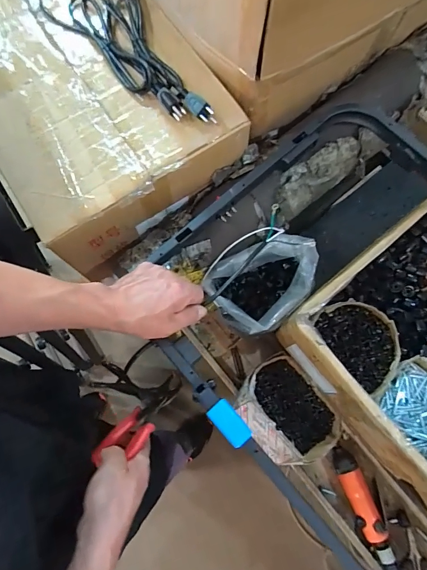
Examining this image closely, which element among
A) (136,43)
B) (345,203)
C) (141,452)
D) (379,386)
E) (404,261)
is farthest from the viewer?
(345,203)

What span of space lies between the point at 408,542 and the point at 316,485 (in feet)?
0.622

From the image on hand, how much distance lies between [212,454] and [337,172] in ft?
3.527

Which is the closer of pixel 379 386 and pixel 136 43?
pixel 136 43

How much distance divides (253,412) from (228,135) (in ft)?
1.444

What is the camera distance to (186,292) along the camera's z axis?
1.500ft

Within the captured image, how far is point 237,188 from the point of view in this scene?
54.0cm

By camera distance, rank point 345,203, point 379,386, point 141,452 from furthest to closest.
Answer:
point 345,203, point 379,386, point 141,452

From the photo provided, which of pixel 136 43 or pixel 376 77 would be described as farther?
pixel 376 77

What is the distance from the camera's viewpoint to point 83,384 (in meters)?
1.285

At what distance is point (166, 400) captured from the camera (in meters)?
0.510

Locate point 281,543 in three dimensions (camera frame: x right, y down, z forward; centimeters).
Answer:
(24.5, 92.4, 127.8)

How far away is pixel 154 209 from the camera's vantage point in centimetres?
56.2

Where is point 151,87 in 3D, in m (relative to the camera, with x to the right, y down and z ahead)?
(-0.092, -0.289, 0.531)

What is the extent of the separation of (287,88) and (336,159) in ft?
0.447

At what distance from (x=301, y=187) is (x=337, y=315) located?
0.232m

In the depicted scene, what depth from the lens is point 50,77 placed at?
0.554 m

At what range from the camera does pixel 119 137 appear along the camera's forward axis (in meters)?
0.524

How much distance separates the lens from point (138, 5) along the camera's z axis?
582 millimetres

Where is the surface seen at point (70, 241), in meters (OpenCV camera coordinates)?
(-0.199, -0.060, 0.498)

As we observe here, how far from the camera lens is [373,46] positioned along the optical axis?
60.3 cm

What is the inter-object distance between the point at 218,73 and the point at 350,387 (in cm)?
50.5
